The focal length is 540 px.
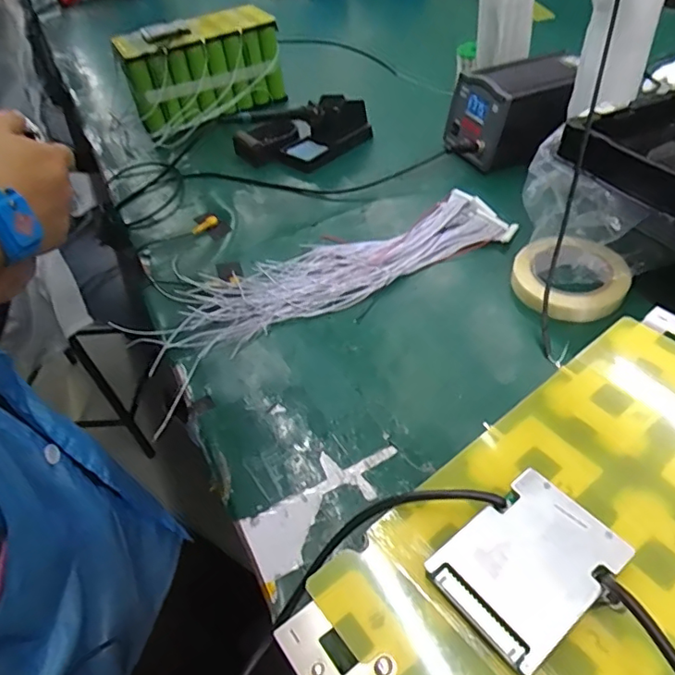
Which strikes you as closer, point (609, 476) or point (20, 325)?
point (609, 476)

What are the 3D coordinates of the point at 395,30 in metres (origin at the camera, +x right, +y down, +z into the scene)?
(0.165, -0.877, 1.546)

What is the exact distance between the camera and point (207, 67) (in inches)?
37.68

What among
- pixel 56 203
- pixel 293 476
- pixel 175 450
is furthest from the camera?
pixel 175 450

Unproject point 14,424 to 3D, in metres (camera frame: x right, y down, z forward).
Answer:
(-0.295, 0.080, 0.492)

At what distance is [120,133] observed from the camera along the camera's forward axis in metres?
0.98

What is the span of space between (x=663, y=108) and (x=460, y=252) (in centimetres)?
26.5

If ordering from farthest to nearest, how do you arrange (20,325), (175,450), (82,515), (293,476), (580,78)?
(175,450) > (20,325) > (580,78) > (82,515) > (293,476)

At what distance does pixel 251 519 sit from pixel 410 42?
148.2 centimetres

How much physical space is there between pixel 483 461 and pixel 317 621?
122 millimetres

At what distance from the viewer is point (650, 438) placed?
30.7cm

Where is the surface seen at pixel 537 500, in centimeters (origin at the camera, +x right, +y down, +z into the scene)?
(10.2, 8.3, 27.6)

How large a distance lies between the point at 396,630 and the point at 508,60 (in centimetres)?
80.3

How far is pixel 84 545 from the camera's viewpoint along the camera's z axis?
57.1cm

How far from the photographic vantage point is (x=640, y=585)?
0.25 m

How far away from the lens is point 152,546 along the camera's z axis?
660mm

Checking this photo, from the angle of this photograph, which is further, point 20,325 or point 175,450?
point 175,450

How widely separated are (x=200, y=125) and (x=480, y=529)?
0.90m

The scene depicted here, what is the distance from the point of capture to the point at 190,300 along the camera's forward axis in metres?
0.62

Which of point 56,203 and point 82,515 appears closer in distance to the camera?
point 56,203

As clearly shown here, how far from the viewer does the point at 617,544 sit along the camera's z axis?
25.7 cm

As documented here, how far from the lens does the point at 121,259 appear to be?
1.00m

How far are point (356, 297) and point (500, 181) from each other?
33.6cm
